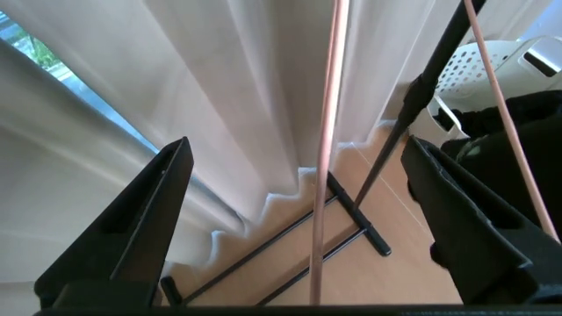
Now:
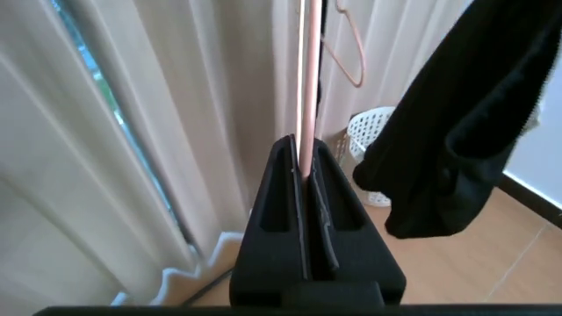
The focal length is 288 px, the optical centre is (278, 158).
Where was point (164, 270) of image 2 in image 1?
[213, 231]
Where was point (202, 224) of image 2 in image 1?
[249, 196]
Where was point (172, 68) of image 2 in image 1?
[200, 52]
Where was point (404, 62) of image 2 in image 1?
out of view
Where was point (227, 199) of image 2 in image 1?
[276, 171]
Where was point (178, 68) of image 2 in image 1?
[209, 51]
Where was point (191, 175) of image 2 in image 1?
[235, 159]
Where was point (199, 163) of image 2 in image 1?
[244, 145]
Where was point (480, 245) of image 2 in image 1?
out of view
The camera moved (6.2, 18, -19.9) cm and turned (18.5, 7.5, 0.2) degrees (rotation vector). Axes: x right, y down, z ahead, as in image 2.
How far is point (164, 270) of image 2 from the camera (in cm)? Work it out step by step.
In image 1: (213, 231)
Lens distortion: small
Corrected for the turn = (213, 231) rotated by (-18.5, -7.5, -0.2) degrees = (158, 350)
Shift in y = 350 - 270 = 80 px
Pixels from centre = 350 - 158 = 192 px
Depth = (focal length * move down - pixels from centre * move ahead) / shift = (288 * 18 - 192 * (-19.9)) / 80 = (5184 - (-3820.8)) / 80 = 9004.8 / 80 = 112.6 cm
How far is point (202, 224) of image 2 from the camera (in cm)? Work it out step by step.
In image 1: (249, 196)
Lens distortion: small
Corrected for the turn = (249, 196) rotated by (-18.5, -7.5, -0.2) degrees = (205, 301)
Shift in y = 301 - 224 = 77 px
Pixels from centre = 301 - 158 = 143 px
Depth = (focal length * move down - pixels from centre * move ahead) / shift = (288 * 18 - 143 * (-19.9)) / 77 = (5184 - (-2845.7)) / 77 = 8029.7 / 77 = 104.3 cm
